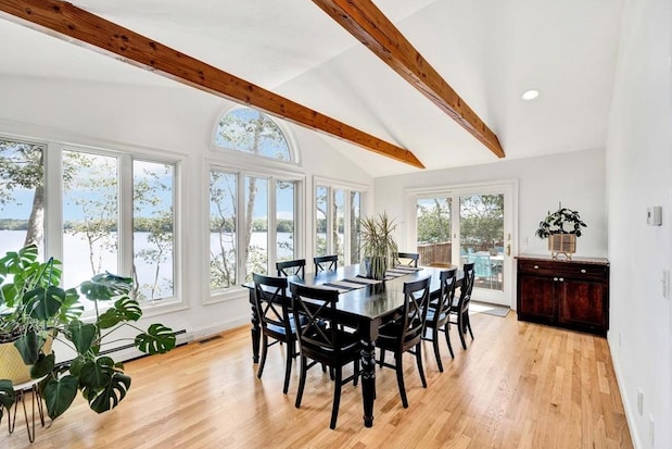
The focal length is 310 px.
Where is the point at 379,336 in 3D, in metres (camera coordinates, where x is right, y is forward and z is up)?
(0.34, 2.43, -0.87)

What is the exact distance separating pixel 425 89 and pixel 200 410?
3.14 metres

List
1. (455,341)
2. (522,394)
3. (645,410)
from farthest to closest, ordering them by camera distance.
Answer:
(455,341) > (522,394) > (645,410)

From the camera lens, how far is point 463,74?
323 centimetres

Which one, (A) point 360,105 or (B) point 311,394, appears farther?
(A) point 360,105

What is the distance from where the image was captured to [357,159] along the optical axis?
5780mm

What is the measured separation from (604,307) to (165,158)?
5.27m

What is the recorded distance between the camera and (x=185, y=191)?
11.6 ft

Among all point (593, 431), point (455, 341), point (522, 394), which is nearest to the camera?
point (593, 431)

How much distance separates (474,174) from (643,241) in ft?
11.9

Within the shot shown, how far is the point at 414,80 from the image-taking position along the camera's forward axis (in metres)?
2.61

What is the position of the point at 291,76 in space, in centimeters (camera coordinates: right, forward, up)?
(-49, 341, 161)

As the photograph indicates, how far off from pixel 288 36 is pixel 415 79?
1.09m

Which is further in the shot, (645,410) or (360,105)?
(360,105)

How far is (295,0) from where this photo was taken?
205cm

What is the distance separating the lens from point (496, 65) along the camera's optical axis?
3084 mm

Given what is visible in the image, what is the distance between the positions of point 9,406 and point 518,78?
15.3 feet

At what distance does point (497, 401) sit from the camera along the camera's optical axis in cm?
237

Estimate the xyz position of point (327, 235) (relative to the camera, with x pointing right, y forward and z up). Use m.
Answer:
(-0.15, 5.42, -0.19)

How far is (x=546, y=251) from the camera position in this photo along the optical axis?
4.52 m

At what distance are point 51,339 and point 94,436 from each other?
2.51 feet

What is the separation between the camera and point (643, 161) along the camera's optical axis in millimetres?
1691

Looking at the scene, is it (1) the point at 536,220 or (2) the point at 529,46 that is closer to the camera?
(2) the point at 529,46
